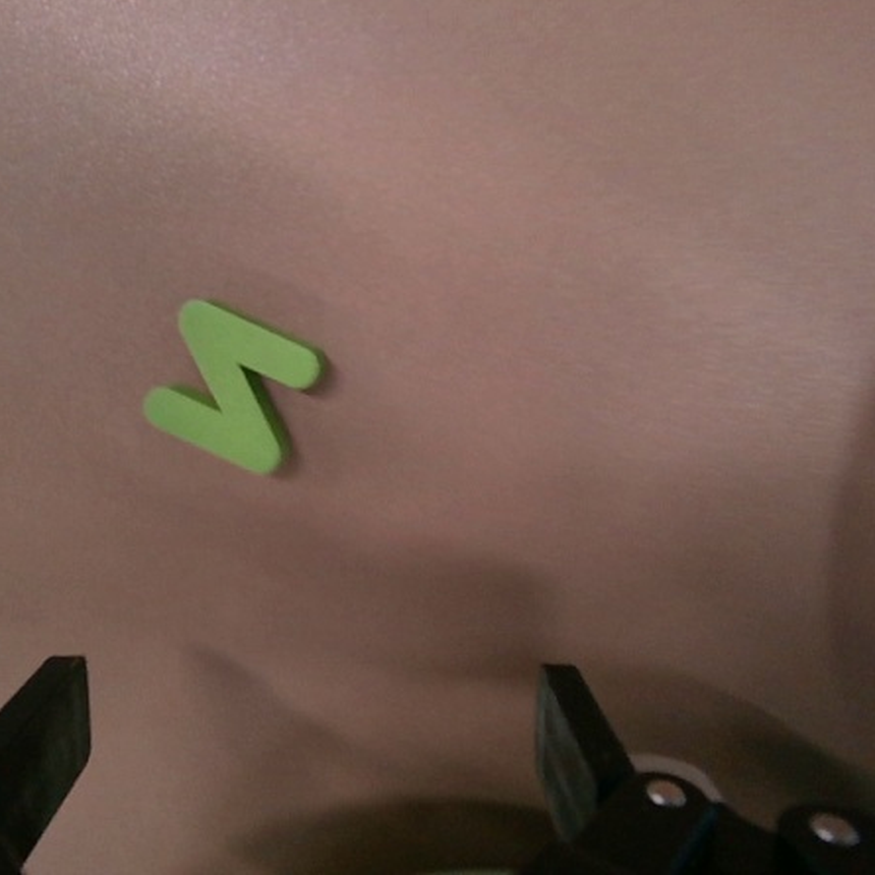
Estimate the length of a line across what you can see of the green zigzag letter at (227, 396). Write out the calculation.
Physical span: about 3.3 cm
Edge pixels: (204, 451), (260, 323)
Span in the image = sqrt((260 - 204)^2 + (451 - 323)^2) = 140 px
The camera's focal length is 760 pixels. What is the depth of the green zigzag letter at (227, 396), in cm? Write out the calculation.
Distance = focal length * physical span / span in the image = 760 * 3.3 / 140 = 17.9 cm
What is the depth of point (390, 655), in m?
0.181
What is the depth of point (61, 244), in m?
0.174
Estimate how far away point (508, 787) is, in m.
0.183
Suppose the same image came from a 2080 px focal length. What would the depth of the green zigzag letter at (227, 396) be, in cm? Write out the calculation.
Distance = focal length * physical span / span in the image = 2080 * 3.3 / 140 = 49.0 cm
